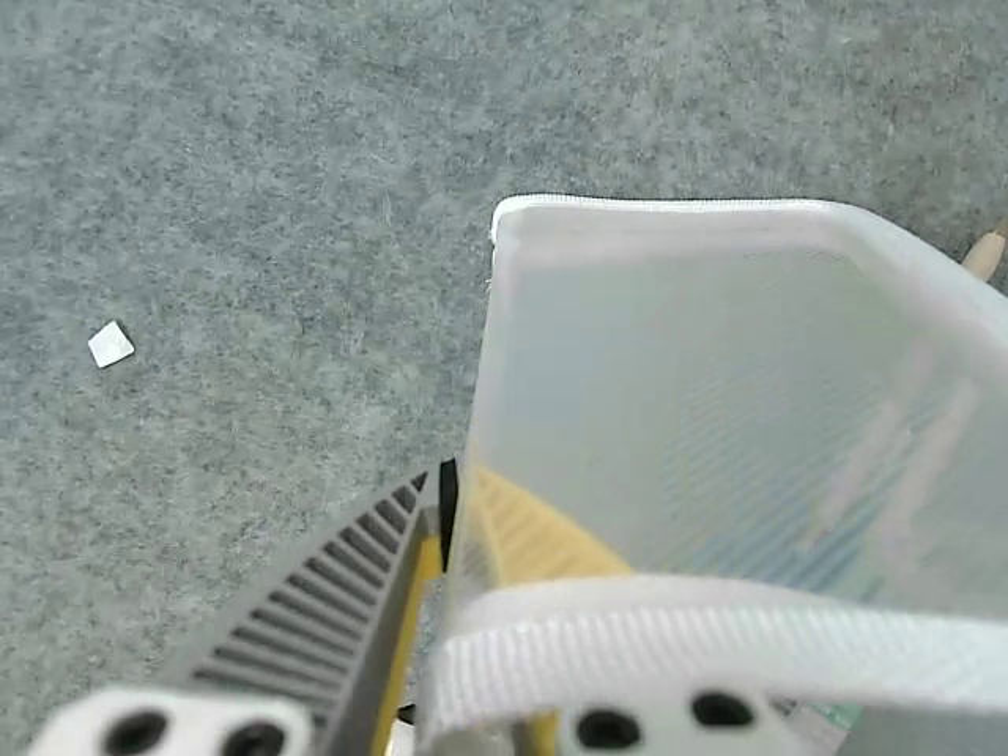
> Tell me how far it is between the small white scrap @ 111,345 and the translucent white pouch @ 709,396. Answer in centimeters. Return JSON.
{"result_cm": 20.3}
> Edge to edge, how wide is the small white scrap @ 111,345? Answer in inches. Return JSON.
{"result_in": 0.5}
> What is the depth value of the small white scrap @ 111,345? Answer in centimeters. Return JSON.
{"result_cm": 25.5}
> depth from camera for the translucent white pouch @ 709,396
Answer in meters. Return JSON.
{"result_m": 0.194}
